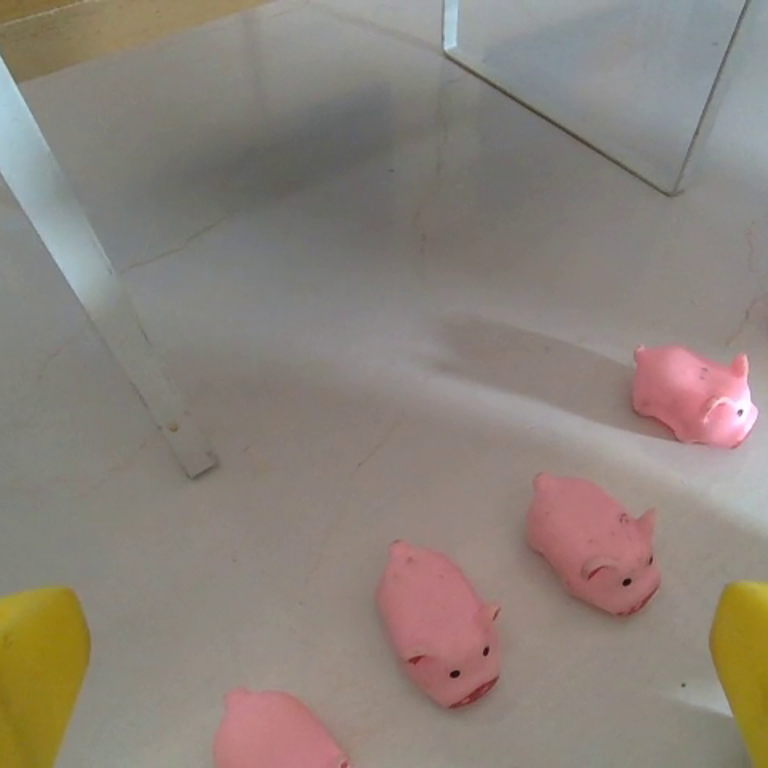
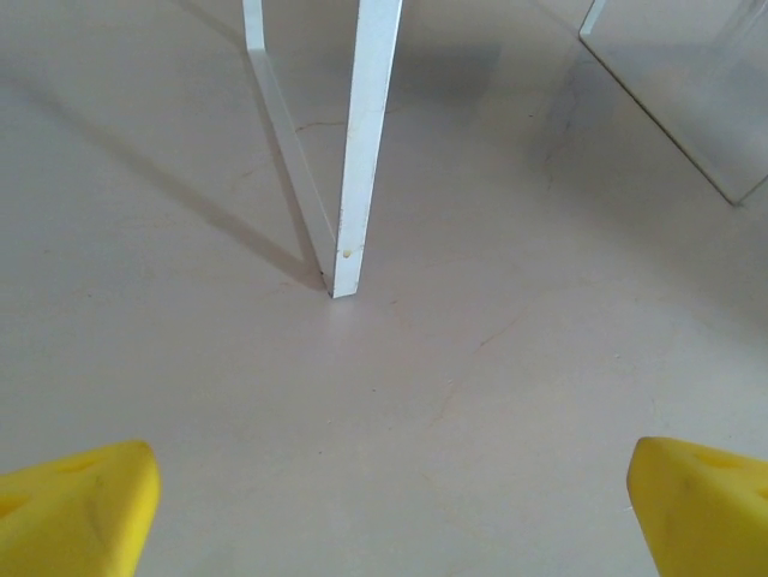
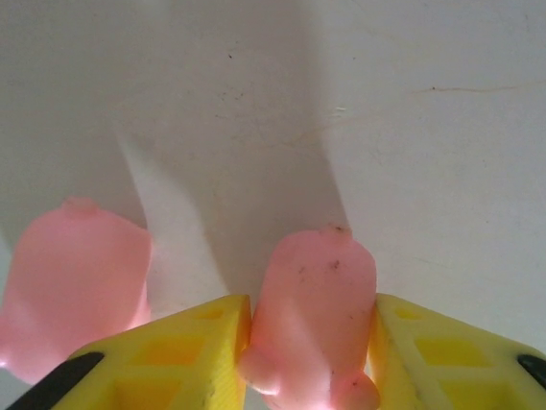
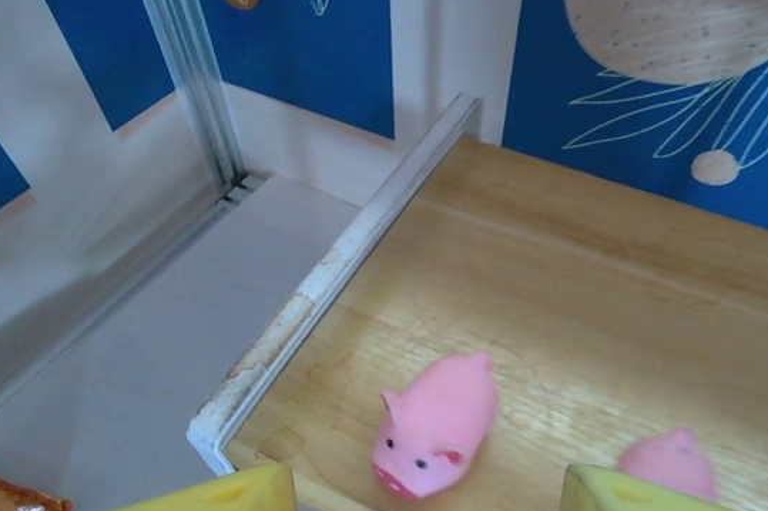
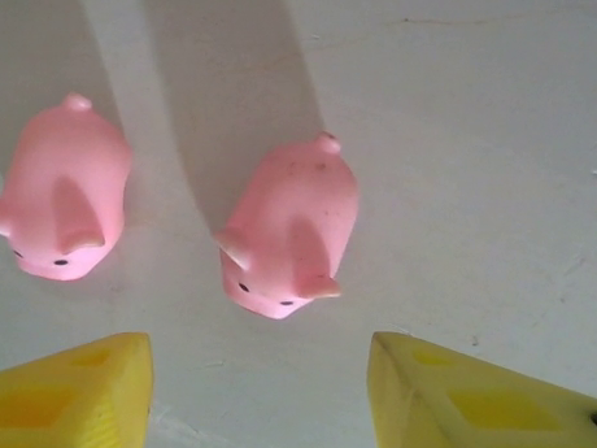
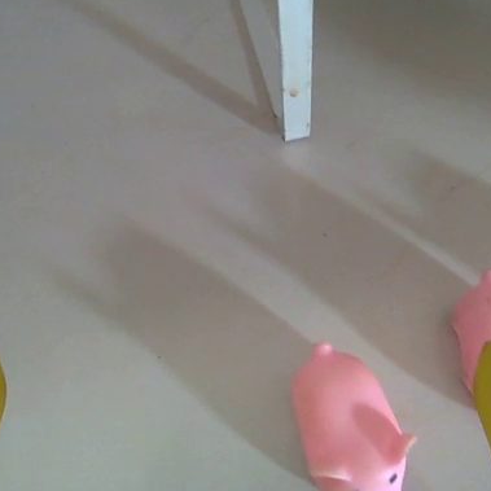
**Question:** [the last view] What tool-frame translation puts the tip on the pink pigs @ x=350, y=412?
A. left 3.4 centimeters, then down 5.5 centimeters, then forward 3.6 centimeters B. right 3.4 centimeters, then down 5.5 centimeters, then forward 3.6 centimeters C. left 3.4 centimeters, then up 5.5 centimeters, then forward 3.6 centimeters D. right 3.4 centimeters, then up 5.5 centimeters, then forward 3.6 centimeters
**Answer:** B. right 3.4 centimeters, then down 5.5 centimeters, then forward 3.6 centimeters

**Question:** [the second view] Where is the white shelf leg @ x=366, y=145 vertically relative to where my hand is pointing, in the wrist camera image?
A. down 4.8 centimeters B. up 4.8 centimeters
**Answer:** B. up 4.8 centimeters

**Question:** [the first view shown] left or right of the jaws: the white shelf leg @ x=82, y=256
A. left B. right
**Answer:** A. left

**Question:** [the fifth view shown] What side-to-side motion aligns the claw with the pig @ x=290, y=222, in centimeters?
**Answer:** Right 0.7 centimeters

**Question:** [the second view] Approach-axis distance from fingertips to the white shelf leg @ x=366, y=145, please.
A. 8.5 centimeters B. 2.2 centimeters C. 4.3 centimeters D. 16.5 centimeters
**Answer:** A. 8.5 centimeters

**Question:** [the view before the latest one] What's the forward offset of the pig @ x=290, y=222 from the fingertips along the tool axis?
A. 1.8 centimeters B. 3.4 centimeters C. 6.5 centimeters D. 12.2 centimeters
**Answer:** B. 3.4 centimeters

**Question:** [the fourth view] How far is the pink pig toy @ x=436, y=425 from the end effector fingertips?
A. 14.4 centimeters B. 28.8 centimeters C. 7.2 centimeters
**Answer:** C. 7.2 centimeters

